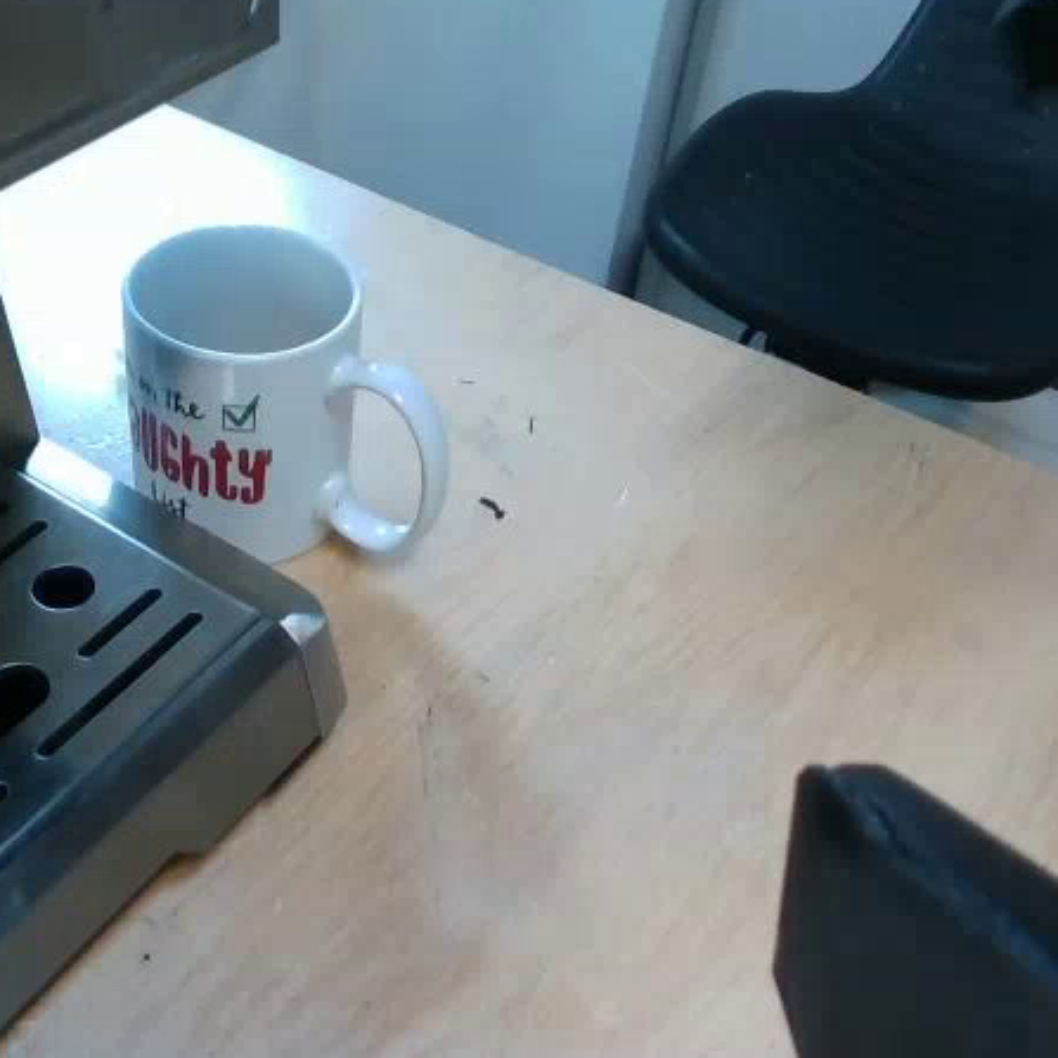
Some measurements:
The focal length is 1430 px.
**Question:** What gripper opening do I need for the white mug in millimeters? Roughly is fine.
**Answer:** Roughly 102 mm.

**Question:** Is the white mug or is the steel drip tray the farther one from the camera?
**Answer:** The white mug.

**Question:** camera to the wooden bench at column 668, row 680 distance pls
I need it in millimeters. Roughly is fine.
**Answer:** Roughly 491 mm.

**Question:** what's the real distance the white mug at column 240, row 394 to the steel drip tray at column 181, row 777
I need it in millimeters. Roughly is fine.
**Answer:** Roughly 133 mm.

